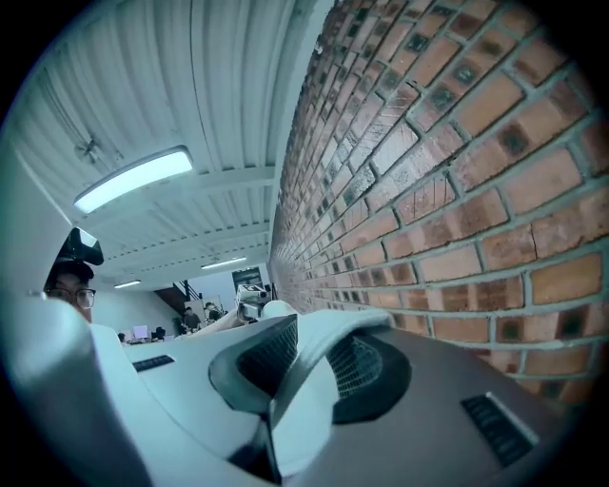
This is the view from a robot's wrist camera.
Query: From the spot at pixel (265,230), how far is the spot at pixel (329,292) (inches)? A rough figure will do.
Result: ~96 inches.
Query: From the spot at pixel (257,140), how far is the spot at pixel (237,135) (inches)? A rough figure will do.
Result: ~7 inches.
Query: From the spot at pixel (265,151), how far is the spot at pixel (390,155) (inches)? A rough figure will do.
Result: ~55 inches.
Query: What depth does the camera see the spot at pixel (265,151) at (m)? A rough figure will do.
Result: ~1.27 meters.
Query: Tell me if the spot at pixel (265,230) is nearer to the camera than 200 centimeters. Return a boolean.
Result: False
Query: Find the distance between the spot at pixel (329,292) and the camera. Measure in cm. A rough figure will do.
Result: ~66 centimeters.
